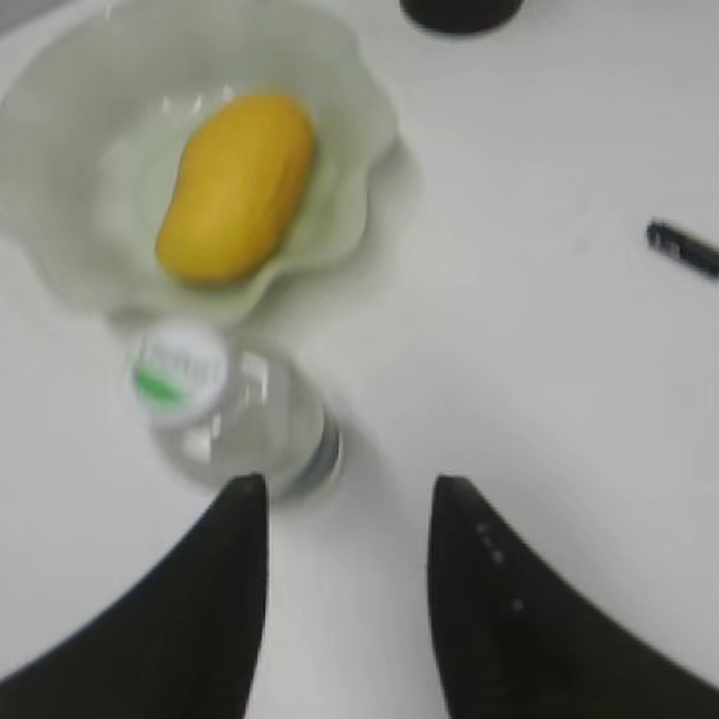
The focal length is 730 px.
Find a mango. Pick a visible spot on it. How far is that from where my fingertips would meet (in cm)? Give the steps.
Where the fingertips would meet: at (347, 550), depth ≈ 12.0 cm
Mango: at (246, 161), depth ≈ 36.3 cm
Ahead = object depth - fingertip depth = 36.3 - 12.0 = 24.3 cm
Right of the fingertips ≈ -4.4 cm
Down from the fingertips ≈ -12.0 cm
Distance = sqrt(ahead^2 + right^2 + down^2) = sqrt(24.3^2 + (-4.4)^2 + (-12.0)^2) = 27.5 cm
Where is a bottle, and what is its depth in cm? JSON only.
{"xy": [232, 411], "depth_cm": 22.5}
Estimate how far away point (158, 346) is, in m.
0.21
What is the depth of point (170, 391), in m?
0.20
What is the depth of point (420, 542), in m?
0.34
